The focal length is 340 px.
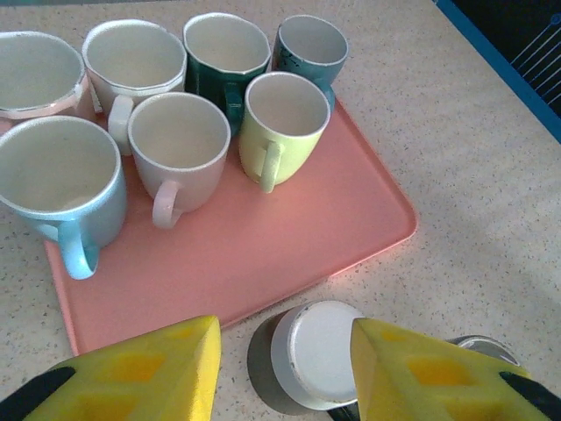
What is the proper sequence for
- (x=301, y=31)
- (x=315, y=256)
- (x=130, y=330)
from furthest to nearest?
(x=301, y=31)
(x=315, y=256)
(x=130, y=330)

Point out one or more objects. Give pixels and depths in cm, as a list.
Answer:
- upside-down white-based mug [321,351]: 22.6 cm

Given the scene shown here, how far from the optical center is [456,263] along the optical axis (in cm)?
41.0

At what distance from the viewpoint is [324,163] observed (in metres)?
0.43

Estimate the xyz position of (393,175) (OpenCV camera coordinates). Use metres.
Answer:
(0.149, -0.045, 0.452)

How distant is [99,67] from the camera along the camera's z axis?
28.8 centimetres

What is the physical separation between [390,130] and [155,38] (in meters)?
0.33

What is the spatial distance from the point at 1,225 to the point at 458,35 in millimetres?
793

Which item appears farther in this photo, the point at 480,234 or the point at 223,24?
the point at 480,234

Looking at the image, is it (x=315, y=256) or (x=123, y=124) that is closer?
(x=123, y=124)

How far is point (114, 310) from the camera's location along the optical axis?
0.29 m

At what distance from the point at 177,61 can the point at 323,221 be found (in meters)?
0.22

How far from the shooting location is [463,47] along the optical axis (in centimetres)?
65.1

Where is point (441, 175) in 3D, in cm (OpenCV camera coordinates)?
(22.4, -4.8, 47.4)

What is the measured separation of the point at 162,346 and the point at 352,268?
321 millimetres

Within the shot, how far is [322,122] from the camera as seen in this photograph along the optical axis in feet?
1.06

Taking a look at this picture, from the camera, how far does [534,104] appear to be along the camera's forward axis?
25.01 inches

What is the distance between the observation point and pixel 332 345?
0.23 m
